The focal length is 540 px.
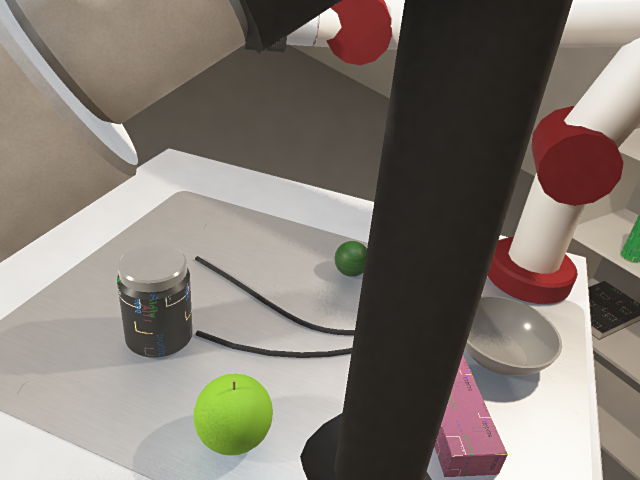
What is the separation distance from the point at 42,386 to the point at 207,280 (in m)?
0.226

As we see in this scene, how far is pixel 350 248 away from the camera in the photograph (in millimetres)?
707

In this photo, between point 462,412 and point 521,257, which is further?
point 521,257

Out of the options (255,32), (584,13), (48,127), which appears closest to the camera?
(48,127)

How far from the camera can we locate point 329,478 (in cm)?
35.1

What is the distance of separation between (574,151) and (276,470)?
18.27 inches

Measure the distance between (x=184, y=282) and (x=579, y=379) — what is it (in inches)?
17.65

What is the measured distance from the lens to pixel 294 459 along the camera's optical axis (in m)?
0.494

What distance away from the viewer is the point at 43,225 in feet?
0.498

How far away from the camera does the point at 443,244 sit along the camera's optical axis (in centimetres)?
22.1

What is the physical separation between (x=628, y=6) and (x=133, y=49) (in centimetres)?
58.7

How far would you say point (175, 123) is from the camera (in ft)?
10.832

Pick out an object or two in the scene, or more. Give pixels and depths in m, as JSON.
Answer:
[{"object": "ball", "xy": [351, 258], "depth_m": 0.702}]

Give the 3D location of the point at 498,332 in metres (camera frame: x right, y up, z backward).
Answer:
(0.216, -0.112, -0.657)

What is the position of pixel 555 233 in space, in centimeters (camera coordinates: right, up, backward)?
(29.7, 0.8, -68.6)

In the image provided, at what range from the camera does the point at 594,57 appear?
2.704 meters

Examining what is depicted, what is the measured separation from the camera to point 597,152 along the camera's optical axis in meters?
0.608

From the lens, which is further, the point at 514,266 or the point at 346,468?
the point at 514,266
